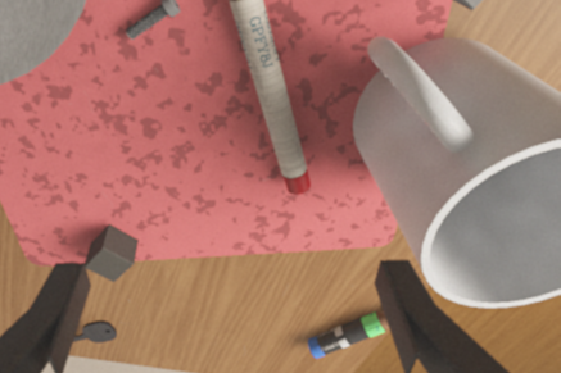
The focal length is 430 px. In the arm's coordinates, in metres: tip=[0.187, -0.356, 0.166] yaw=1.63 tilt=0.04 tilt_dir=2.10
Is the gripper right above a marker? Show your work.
Marker: at (266, 72)
Going straight down, the gripper lands at: (222, 98)
Offset right in the picture ~ 0.020 m
Offset up in the picture ~ 0.020 m
Picture right, in the arm's axes = (cos(yaw), sin(yaw)) = (cos(1.63), sin(1.63)) = (-0.059, 0.998)
Picture up, in the arm's axes = (-sin(yaw), cos(yaw)) = (-0.998, -0.059)
Move = offset right * picture right + offset up * picture up = 0.020 * (-0.059, 0.998) + 0.020 * (-0.998, -0.059) = (-0.021, 0.019) m
New position = tip + move = (0.187, -0.356) + (-0.021, 0.019) = (0.166, -0.337) m
Distance to move = sqrt((-0.021)**2 + 0.019**2) = 0.028 m
Lined up (within 0.02 m)? 0.028 >= 0.02, so no
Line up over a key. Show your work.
Key: at (98, 332)
Going straight down, the gripper lands at: (222, 98)
Offset right in the picture ~ -0.101 m
Offset up in the picture ~ -0.195 m
Picture right, in the arm's axes = (cos(yaw), sin(yaw)) = (cos(1.63), sin(1.63)) = (-0.059, 0.998)
Picture up, in the arm's axes = (-sin(yaw), cos(yaw)) = (-0.998, -0.059)
Move = offset right * picture right + offset up * picture up = -0.101 * (-0.059, 0.998) + (-0.195) * (-0.998, -0.059) = (0.201, -0.089) m
New position = tip + move = (0.187, -0.356) + (0.201, -0.089) = (0.388, -0.445) m
Distance to move = sqrt(0.201**2 + (-0.089)**2) = 0.220 m
Lined up before moving (within 0.02 m)? 0.220 >= 0.02, so no
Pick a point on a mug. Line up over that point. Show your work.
Mug: at (429, 176)
Going straight down, the gripper lands at: (222, 98)
Offset right in the picture ~ 0.075 m
Offset up in the picture ~ 0.006 m (measured parallel to the ground, though from here the point appears below the landing spot)
Picture right, in the arm's axes = (cos(yaw), sin(yaw)) = (cos(1.63), sin(1.63)) = (-0.059, 0.998)
Picture up, in the arm's axes = (-sin(yaw), cos(yaw)) = (-0.998, -0.059)
Move = offset right * picture right + offset up * picture up = 0.075 * (-0.059, 0.998) + 0.006 * (-0.998, -0.059) = (-0.010, 0.074) m
New position = tip + move = (0.187, -0.356) + (-0.010, 0.074) = (0.177, -0.282) m
Distance to move = sqrt((-0.010)**2 + 0.074**2) = 0.075 m
Lined up before moving (within 0.02 m)? 0.075 >= 0.02, so no
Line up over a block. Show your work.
Block: at (112, 253)
Going straight down, the gripper lands at: (222, 98)
Offset right in the picture ~ -0.068 m
Offset up in the picture ~ -0.089 m
Picture right, in the arm's axes = (cos(yaw), sin(yaw)) = (cos(1.63), sin(1.63)) = (-0.059, 0.998)
Picture up, in the arm's axes = (-sin(yaw), cos(yaw)) = (-0.998, -0.059)
Move = offset right * picture right + offset up * picture up = -0.068 * (-0.059, 0.998) + (-0.089) * (-0.998, -0.059) = (0.093, -0.063) m
New position = tip + move = (0.187, -0.356) + (0.093, -0.063) = (0.280, -0.419) m
Distance to move = sqrt(0.093**2 + (-0.063)**2) = 0.112 m
Lined up before moving (within 0.02 m)? 0.112 >= 0.02, so no
